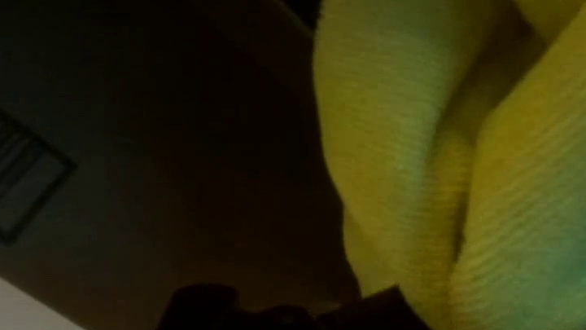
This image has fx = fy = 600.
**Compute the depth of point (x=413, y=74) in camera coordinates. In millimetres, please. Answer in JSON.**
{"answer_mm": 117}

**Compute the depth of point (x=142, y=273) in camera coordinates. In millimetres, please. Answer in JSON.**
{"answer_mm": 246}

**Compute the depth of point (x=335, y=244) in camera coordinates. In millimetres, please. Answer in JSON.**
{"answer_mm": 312}

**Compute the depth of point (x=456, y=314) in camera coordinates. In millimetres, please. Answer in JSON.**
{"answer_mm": 110}

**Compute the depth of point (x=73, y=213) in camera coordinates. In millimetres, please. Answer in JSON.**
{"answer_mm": 239}

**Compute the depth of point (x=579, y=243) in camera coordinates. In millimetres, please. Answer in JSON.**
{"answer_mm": 101}

